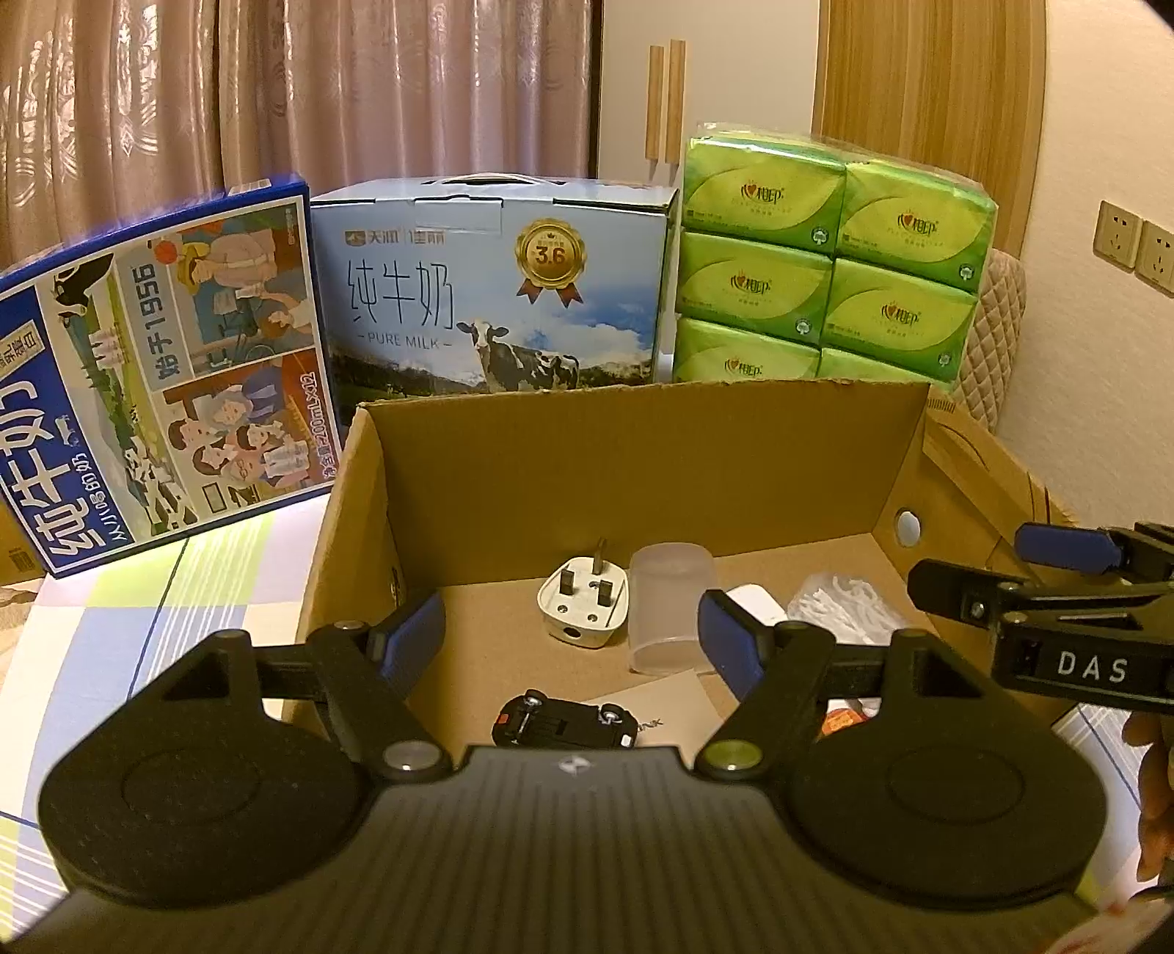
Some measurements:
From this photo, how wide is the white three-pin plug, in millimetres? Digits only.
49
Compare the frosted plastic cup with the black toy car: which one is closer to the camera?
black toy car
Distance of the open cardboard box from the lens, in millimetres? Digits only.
284
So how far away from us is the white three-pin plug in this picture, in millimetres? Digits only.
288
